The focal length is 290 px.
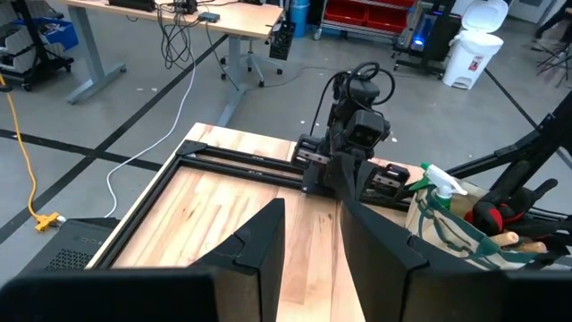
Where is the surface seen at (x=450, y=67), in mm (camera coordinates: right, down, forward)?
(1938, -1146, 3425)

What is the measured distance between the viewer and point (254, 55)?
3.126 metres

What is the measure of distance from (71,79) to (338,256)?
2.975 meters

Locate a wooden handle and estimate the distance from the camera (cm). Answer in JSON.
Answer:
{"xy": [535, 247], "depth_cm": 45.1}

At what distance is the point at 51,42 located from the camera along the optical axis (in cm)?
262.5

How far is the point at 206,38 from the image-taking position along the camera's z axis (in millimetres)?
3480

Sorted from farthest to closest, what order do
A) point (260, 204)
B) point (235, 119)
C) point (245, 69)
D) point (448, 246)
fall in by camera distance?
point (245, 69)
point (235, 119)
point (260, 204)
point (448, 246)

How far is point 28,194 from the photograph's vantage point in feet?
5.168

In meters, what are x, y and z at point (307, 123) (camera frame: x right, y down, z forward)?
(0.166, -0.341, 2.487)

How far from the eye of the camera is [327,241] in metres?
0.594

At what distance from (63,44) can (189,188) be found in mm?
3155

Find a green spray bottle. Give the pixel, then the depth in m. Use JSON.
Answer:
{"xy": [440, 185], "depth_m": 0.538}

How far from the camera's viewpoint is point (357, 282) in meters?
0.088

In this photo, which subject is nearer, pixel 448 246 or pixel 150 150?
pixel 448 246

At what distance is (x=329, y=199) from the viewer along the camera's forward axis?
26.96 inches

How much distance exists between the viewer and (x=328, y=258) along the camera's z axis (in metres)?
0.567

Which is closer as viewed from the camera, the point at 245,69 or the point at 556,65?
the point at 245,69

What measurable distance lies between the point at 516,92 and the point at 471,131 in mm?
1470

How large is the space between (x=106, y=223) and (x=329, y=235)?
0.586m
